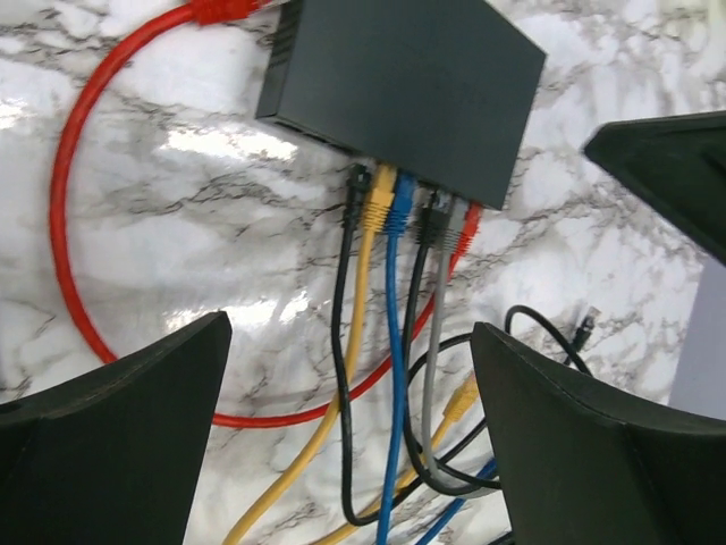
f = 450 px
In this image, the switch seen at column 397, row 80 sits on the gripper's right.
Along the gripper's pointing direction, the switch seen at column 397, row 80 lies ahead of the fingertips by 0.127 m.
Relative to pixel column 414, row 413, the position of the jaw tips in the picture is higher.
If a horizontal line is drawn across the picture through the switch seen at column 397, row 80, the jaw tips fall below it.
